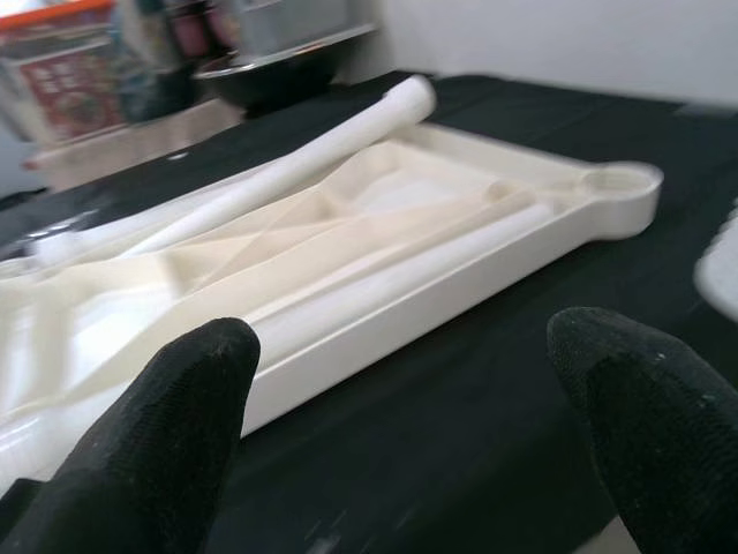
**Question:** Please report the distance between the lens and the surface at column 239, row 178.
**Answer:** 52.4 centimeters

**Question:** Estimate the camera's range to the surface at column 683, row 486.
**Answer:** 6.4 centimeters

**Question:** Could you check if the surface at column 483, row 236 is closer to the camera than 50 centimeters? (yes/no)
**Answer:** Yes

**Question:** Pick the nearer of the surface at column 468, row 170 and the surface at column 459, row 199.
**Answer:** The surface at column 459, row 199

